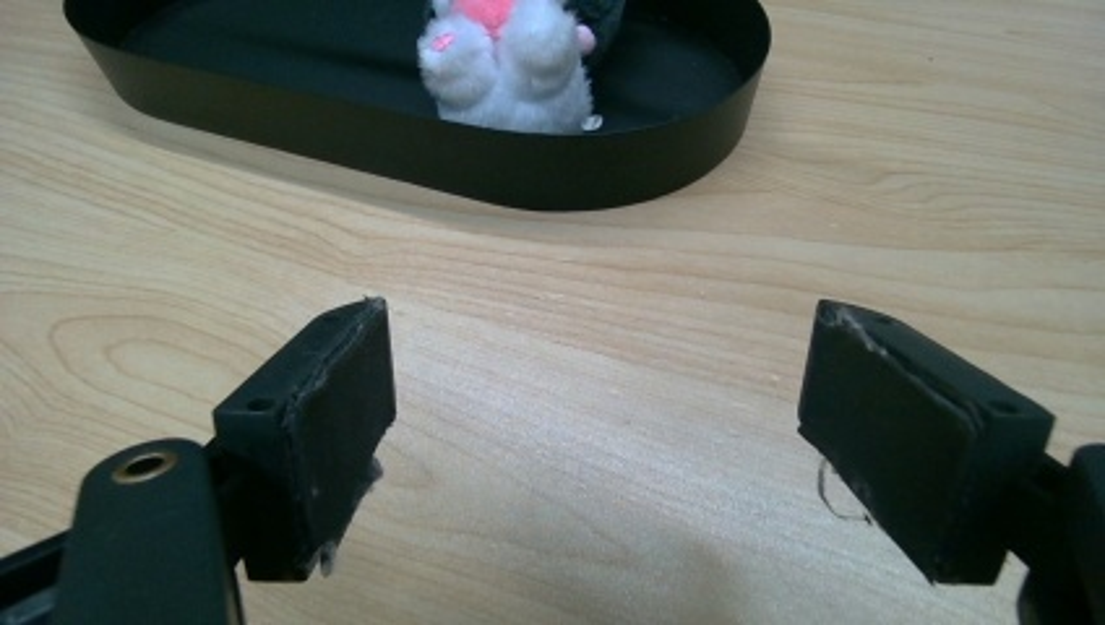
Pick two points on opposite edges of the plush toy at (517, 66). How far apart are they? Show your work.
True size ≈ 4.9 cm
Edges: (420, 66), (582, 66)
Size in pixels = 582 - 420 = 162 px
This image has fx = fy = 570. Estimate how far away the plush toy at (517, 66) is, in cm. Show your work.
Distance = focal length · true size / size in pixels = 570 · 4.9 / 162 = 17.2 cm
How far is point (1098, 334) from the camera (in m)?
0.16
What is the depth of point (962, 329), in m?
0.16
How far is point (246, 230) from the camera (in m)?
0.19
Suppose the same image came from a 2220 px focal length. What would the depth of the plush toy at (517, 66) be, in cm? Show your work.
Distance = focal length · true size / size in pixels = 2220 · 4.9 / 162 = 67.1 cm
